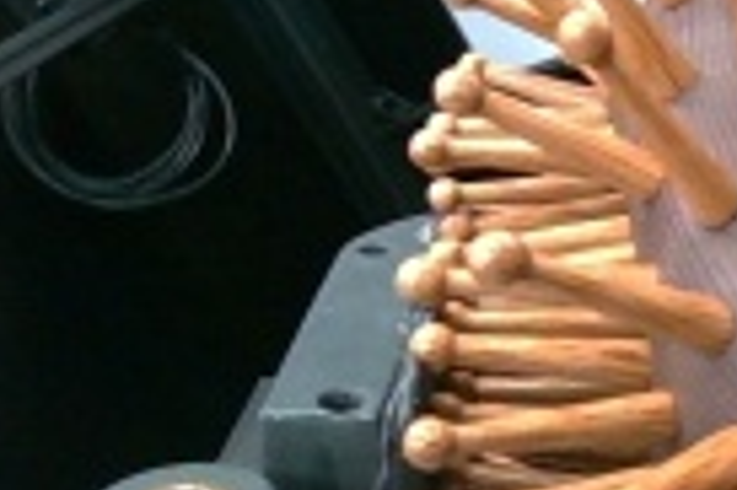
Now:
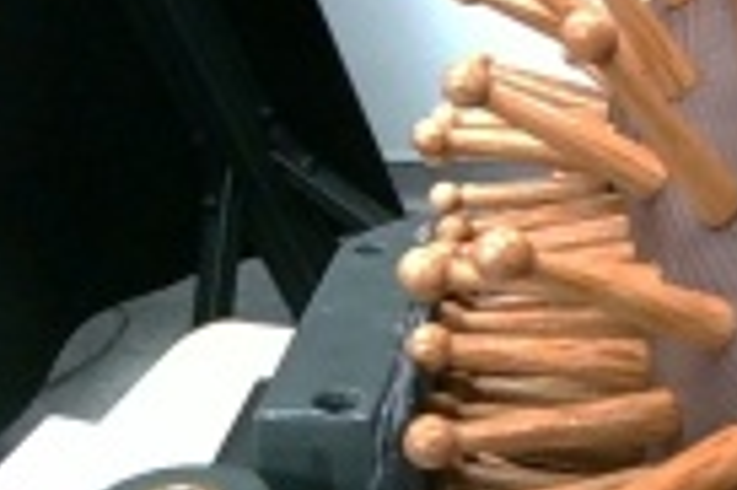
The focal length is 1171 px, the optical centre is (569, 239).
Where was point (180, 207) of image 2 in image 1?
hidden
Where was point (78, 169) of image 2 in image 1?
hidden
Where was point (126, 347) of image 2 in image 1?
out of view
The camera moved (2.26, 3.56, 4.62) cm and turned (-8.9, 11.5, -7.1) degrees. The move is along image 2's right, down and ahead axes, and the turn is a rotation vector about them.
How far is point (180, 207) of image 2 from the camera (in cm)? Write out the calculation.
Match in image 1: hidden, so can't triangulate
Depth by eye: about 163.9 cm
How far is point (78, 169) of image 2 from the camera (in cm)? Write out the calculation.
Match in image 1: hidden, so can't triangulate
Depth by eye: about 150.3 cm
